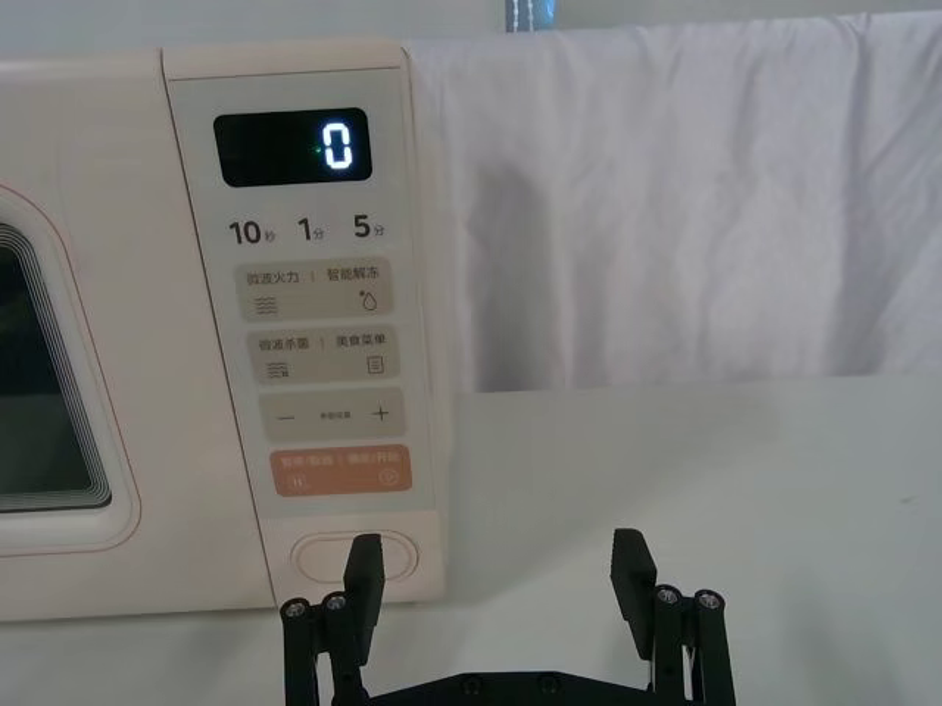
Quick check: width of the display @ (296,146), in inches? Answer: Just about 0.9 in.
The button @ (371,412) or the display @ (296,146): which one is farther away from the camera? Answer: Farther: the button
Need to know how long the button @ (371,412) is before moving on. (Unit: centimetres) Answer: Around 5.7 cm long.
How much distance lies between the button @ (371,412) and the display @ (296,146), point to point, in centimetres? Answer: Straight line: 10.5 cm.
